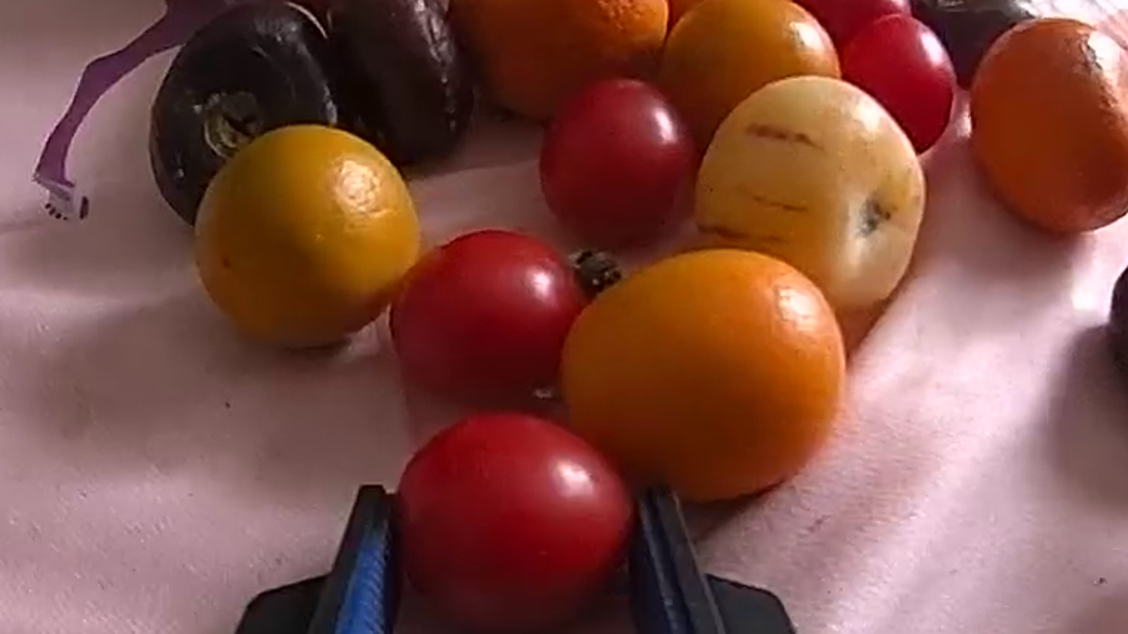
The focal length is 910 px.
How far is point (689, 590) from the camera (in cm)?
9.3
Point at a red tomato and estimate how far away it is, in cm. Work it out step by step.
Location: (512, 516)
Edge pixels: (399, 522), (630, 522)
Size in pixels = 630 - 399 = 231 px
Actual size ≈ 2.9 cm
Depth = focal length · actual size / size in pixels = 910 · 2.9 / 231 = 11.4 cm
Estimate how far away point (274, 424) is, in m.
0.148
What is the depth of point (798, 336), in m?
0.122
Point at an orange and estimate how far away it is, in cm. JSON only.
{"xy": [701, 368], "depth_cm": 11.8}
